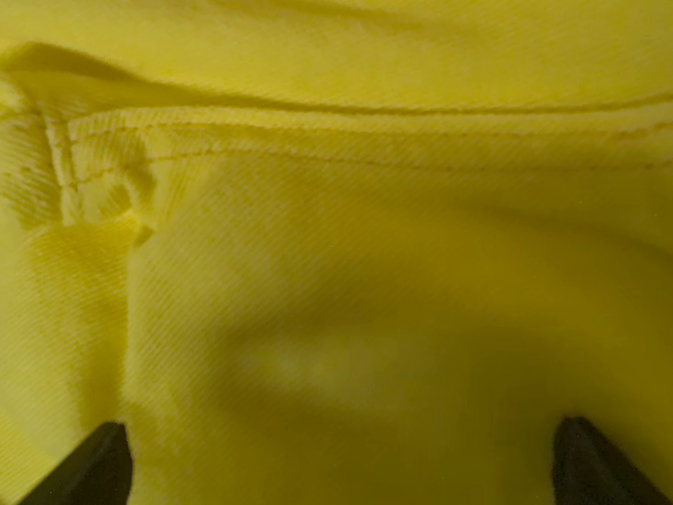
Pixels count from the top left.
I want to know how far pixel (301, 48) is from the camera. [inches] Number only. 4
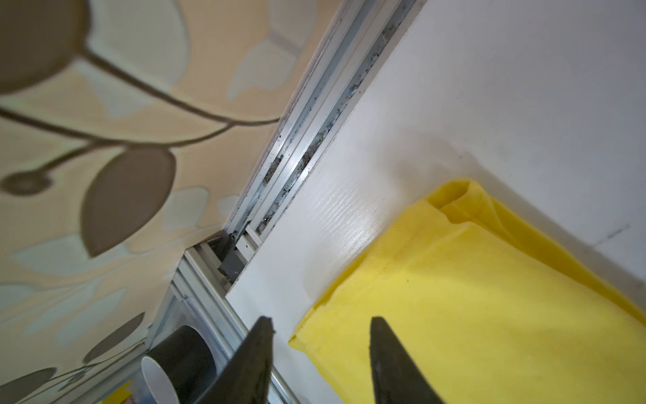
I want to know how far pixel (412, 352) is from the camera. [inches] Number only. 6
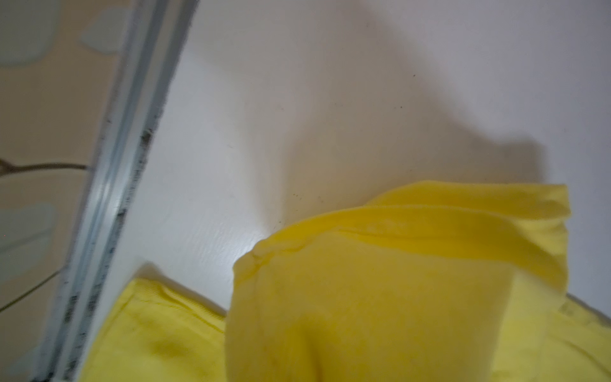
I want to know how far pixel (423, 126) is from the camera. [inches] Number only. 6
